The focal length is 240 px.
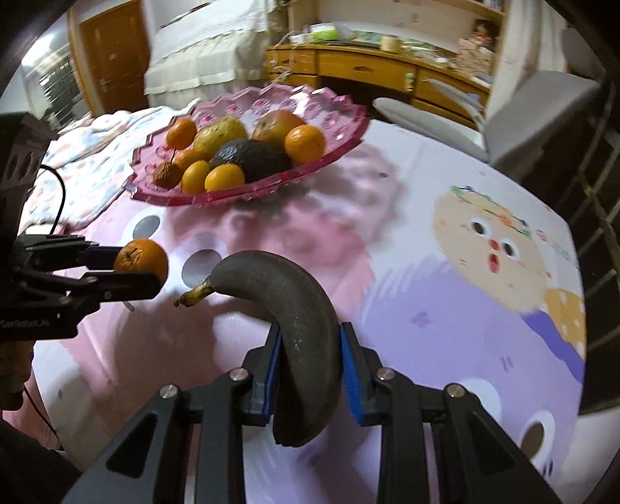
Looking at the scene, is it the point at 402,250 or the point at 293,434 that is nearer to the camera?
the point at 293,434

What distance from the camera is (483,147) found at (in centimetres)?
52.4

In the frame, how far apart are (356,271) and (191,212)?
18.7 centimetres

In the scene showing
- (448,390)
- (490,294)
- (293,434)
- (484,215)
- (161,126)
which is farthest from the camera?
(161,126)

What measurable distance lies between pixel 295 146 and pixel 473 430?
0.789 feet

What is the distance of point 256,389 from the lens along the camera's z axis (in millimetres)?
74

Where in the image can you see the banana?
(298, 310)

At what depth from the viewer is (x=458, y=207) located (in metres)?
0.231

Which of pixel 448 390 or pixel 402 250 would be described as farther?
pixel 402 250

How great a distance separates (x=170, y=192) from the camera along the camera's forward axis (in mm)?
204

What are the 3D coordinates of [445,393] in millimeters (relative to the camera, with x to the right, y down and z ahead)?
(47, 44, 65)

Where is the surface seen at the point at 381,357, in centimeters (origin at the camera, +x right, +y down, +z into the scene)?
(5.0, 6.3, 15.3)

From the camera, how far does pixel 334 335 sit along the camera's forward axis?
0.107 metres

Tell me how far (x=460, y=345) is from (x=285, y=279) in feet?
0.472

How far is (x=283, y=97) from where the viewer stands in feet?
0.934

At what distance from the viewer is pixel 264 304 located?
126 millimetres

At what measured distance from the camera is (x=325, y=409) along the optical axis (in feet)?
0.291

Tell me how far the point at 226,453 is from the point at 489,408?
190mm
